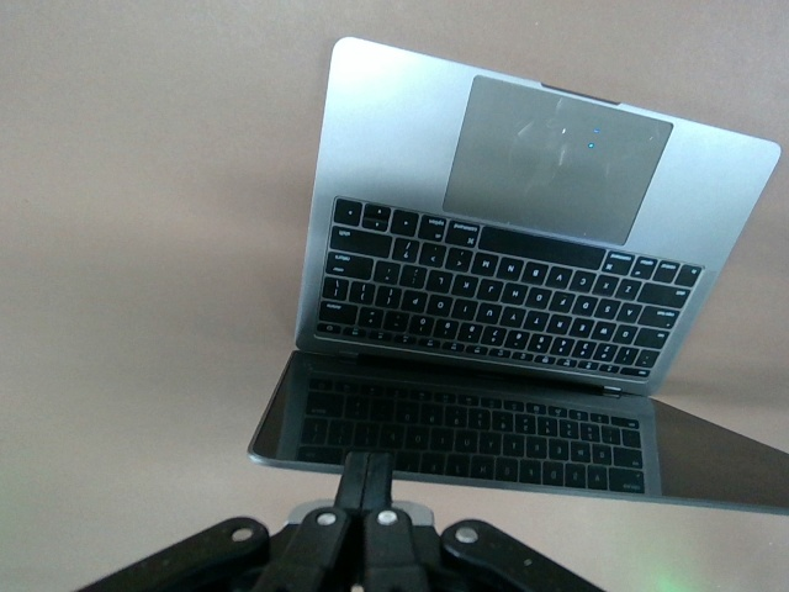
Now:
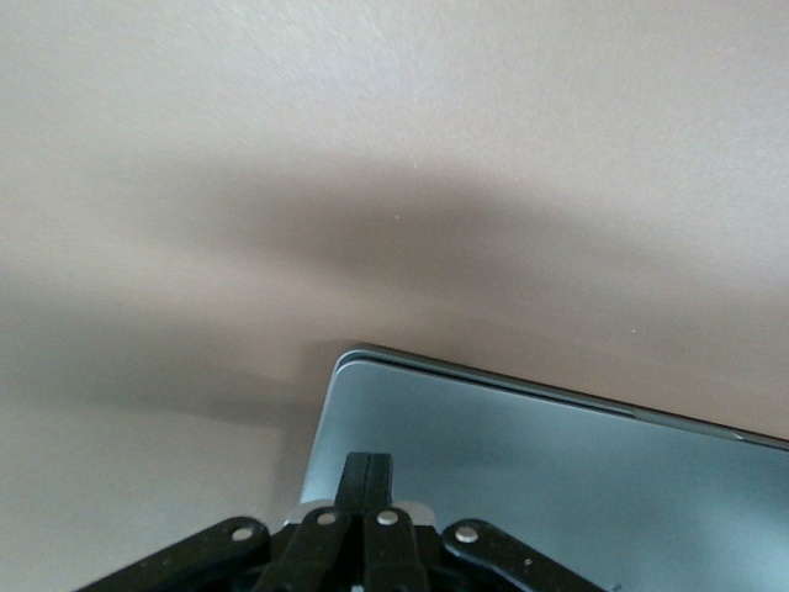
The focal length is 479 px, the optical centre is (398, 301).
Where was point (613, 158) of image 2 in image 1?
out of view
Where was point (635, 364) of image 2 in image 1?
[539, 49]
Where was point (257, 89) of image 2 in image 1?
out of view
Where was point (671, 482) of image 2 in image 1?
[575, 145]
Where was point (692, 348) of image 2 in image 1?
[578, 33]
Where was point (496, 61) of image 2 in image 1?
out of view
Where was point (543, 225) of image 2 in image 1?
out of view
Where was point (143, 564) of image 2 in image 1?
on the gripper
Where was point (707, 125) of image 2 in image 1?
out of view
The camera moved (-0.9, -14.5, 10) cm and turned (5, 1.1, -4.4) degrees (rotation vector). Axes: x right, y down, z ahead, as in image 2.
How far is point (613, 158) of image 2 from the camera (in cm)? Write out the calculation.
Same point in image 1: out of view, so can't triangulate
Depth ≈ 16.7 cm
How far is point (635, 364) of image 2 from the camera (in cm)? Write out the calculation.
Same point in image 1: (539, 49)
Lens distortion: small
With the camera's turn undone = (539, 49) rotated by (-5, -1.1, 4.4) degrees = (540, 112)
Disparity in y = 112 - 364 = -252 px
Pixels from centre = 112 - 301 = -189 px
Depth = (focal length × move down - pixels from centre × move ahead) / disparity = (479 × (-14.5) - (-189) × 10) / (-252) = (-6945.5 - (-1890)) / (-252) = -5055.5 / (-252) = 20.1 cm
